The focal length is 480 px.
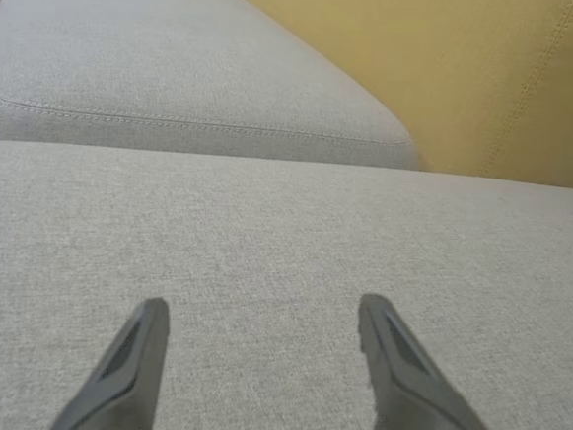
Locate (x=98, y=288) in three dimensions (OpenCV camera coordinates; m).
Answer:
(-0.079, 0.031, 0.197)

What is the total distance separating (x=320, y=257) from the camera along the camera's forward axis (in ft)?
0.840

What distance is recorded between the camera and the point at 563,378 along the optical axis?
0.221 metres

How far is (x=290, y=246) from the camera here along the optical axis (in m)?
0.261

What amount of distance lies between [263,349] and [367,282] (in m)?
0.078

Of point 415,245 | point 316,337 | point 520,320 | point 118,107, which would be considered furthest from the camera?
point 118,107

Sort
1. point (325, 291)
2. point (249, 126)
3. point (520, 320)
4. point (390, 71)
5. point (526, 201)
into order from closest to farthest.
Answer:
point (325, 291) < point (520, 320) < point (526, 201) < point (249, 126) < point (390, 71)

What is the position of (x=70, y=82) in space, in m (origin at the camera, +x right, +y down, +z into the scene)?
(-0.221, -0.136, 0.497)

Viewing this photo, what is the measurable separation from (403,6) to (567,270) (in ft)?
1.992

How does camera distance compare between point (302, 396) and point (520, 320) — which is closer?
point (302, 396)

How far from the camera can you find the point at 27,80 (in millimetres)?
487

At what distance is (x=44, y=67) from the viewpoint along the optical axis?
50.7 cm

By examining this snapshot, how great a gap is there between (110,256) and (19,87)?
1.159 ft

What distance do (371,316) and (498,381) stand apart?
0.145 meters

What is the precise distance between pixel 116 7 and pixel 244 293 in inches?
26.31

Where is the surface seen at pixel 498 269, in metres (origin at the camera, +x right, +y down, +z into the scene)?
(0.127, 0.033, 0.294)

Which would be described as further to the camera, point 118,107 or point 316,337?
point 118,107

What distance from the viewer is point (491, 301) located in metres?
0.260

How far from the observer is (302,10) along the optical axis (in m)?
1.134

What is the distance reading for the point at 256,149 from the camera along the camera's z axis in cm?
55.8

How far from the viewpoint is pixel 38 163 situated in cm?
29.5

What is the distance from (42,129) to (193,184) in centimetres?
24.5

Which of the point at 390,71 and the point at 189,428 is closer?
the point at 189,428
